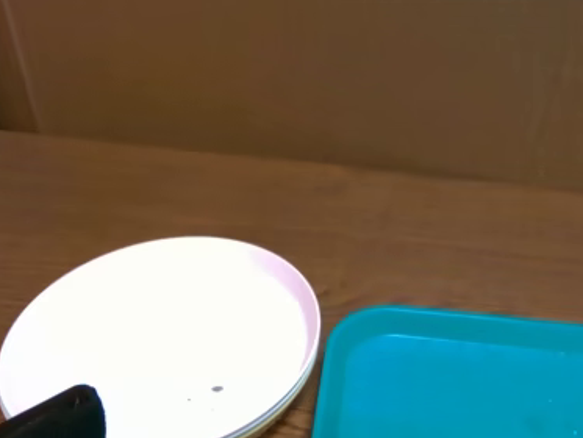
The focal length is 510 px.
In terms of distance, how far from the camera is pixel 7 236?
18.34 inches

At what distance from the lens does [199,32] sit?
0.589 m

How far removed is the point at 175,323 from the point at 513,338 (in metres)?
0.238

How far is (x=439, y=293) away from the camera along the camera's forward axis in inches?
15.53

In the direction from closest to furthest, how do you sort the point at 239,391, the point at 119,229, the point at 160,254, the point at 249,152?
the point at 239,391
the point at 160,254
the point at 119,229
the point at 249,152

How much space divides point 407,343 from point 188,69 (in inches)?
16.74

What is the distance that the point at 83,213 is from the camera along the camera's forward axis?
0.503m

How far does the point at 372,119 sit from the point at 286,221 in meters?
0.180

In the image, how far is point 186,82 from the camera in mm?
623

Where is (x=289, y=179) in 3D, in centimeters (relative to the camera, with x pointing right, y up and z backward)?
(0.0, 4.4, -57.6)

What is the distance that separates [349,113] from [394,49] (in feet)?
0.292

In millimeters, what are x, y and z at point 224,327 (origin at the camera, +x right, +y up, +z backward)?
(-45, -75, -356)

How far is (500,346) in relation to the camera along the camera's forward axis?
0.339 meters

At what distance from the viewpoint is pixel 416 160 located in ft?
1.972

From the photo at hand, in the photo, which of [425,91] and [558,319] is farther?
[425,91]

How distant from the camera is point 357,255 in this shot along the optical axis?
443 millimetres

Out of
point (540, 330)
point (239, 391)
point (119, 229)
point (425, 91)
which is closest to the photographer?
point (239, 391)

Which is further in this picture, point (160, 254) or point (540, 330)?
point (160, 254)

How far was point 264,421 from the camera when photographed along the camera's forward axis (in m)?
0.272

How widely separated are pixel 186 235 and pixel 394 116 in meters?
0.273

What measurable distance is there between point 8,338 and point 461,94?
473 mm

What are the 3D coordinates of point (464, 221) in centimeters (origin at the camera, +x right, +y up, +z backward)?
(17.6, -0.2, -49.8)
